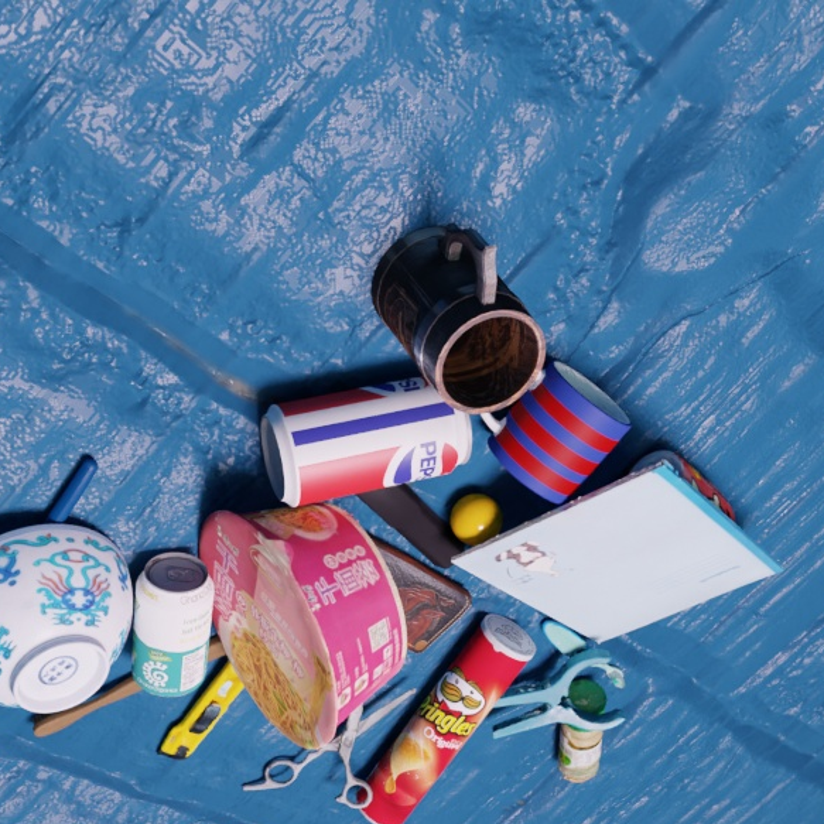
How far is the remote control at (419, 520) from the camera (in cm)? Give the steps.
Opposite edges: (366, 492), (449, 566)
True size across the line of sight ~ 8.5 cm
Size in pixels = sqrt((449 - 366)**2 + (566 - 492)**2) = 111 px
Focal length ~ 1300 px
Depth = focal length * true size / size in pixels = 1300 * 8.5 / 111 = 99.5 cm
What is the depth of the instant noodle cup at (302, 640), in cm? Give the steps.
Opposite edges: (304, 506), (304, 748)
True size across the line of sight ~ 17.0 cm
Size in pixels = 748 - 506 = 242 px
Depth = focal length * true size / size in pixels = 1300 * 17.0 / 242 = 91.3 cm
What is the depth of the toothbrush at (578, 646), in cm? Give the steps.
Opposite edges: (541, 626), (625, 682)
True size across the line of sight ~ 9.1 cm
Size in pixels = sqrt((625 - 541)**2 + (682 - 626)**2) = 101 px
Depth = focal length * true size / size in pixels = 1300 * 9.1 / 101 = 117.1 cm
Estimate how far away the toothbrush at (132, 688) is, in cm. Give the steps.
Opposite edges: (33, 730), (221, 645)
True size across the line of sight ~ 15.7 cm
Size in pixels = sqrt((221 - 33)**2 + (730 - 645)**2) = 206 px
Depth = focal length * true size / size in pixels = 1300 * 15.7 / 206 = 99.1 cm
